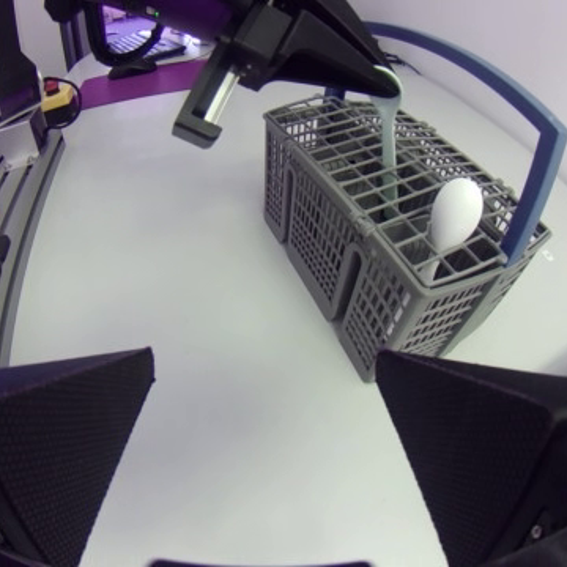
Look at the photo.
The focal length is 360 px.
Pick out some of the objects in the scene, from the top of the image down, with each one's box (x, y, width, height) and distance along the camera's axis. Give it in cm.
- gray plastic cutlery basket: [265, 24, 302, 356]; 21.3 cm
- white plastic spoon: [424, 178, 60, 107]; 17.1 cm

